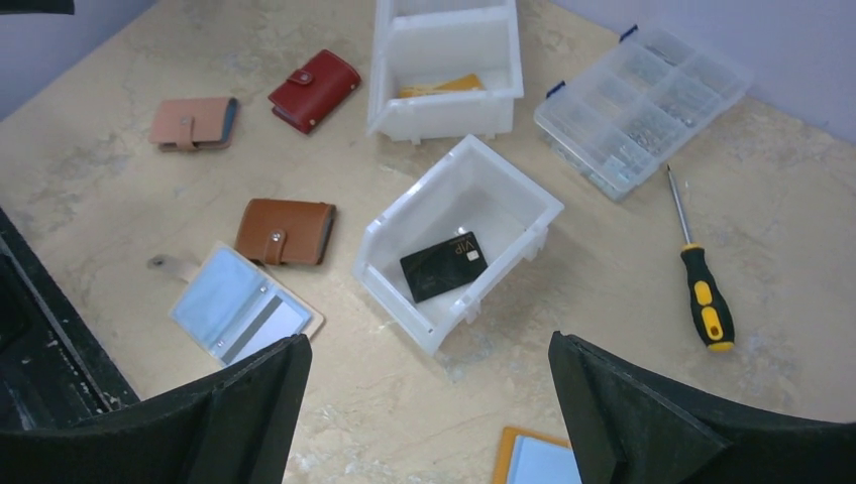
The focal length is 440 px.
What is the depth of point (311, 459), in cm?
41.7
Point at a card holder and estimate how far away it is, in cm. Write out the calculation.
Pixel: (194, 121)
Endpoints: (152, 126), (235, 122)
Span in the image = √((235 - 152)² + (126 - 122)²) = 83 px
Physical span ≈ 11.0 cm
Depth = focal length × physical span / span in the image = 440 × 11.0 / 83 = 58.3 cm
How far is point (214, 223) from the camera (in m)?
0.532
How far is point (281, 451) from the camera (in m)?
0.117
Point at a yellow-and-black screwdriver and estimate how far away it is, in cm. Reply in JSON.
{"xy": [712, 315], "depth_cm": 39.2}
